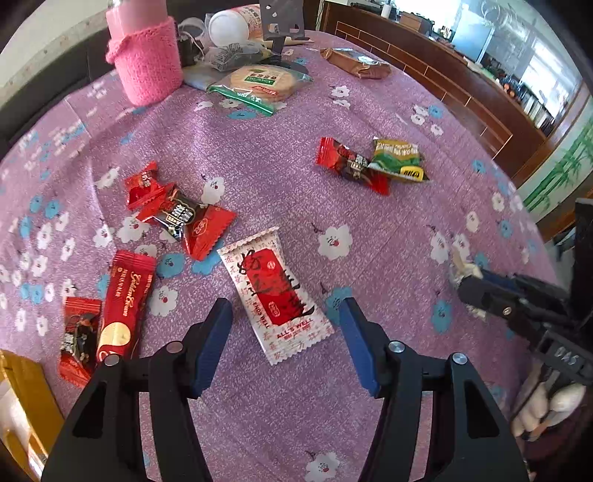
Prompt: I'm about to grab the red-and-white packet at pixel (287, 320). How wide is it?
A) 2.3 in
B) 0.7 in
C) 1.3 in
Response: C

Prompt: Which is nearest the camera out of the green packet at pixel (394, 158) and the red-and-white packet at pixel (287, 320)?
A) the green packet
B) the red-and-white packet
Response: B

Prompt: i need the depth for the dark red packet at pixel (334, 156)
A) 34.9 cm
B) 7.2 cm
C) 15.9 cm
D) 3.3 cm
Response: C

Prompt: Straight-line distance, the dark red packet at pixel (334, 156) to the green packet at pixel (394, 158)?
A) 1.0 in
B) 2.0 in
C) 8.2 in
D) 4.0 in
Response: B

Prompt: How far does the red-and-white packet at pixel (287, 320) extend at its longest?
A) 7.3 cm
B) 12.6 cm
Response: A

